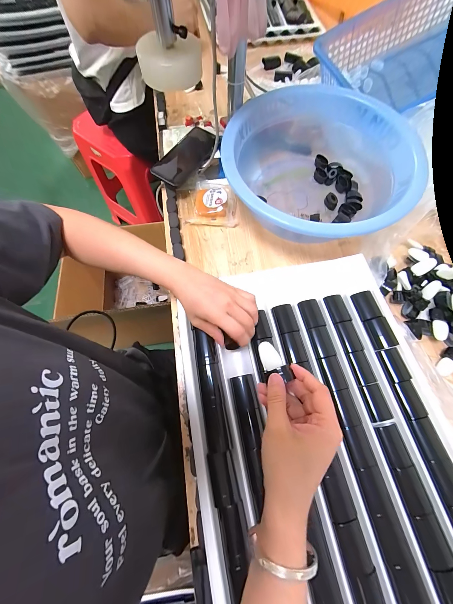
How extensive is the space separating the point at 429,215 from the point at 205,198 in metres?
0.45

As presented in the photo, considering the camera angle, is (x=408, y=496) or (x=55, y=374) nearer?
(x=55, y=374)

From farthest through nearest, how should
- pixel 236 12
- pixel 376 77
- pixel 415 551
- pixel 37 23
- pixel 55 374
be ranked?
pixel 37 23, pixel 376 77, pixel 236 12, pixel 415 551, pixel 55 374

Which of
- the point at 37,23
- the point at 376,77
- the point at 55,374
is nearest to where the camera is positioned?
the point at 55,374

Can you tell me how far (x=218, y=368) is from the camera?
1.122 feet

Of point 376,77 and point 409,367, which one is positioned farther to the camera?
point 376,77

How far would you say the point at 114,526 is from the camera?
0.633 ft

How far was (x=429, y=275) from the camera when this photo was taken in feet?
1.29

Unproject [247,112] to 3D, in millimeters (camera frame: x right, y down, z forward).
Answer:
(40, -361, 433)

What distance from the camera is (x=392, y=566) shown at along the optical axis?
0.836ft

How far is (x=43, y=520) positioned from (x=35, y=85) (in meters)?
1.46

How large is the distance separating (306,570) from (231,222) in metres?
0.47

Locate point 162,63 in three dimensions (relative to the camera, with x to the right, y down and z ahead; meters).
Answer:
(-0.096, -0.355, 0.339)

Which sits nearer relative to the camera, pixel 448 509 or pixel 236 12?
pixel 448 509

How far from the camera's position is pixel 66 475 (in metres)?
0.18

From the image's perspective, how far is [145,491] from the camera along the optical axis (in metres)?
0.26

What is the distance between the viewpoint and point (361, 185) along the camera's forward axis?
0.50 m

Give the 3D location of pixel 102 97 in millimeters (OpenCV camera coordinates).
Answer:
(-375, -620, 687)

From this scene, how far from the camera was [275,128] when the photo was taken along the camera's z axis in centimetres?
51.8

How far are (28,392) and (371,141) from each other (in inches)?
27.09

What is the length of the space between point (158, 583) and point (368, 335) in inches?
27.61

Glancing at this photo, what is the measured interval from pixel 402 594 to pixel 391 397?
201mm

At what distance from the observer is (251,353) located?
0.35 m
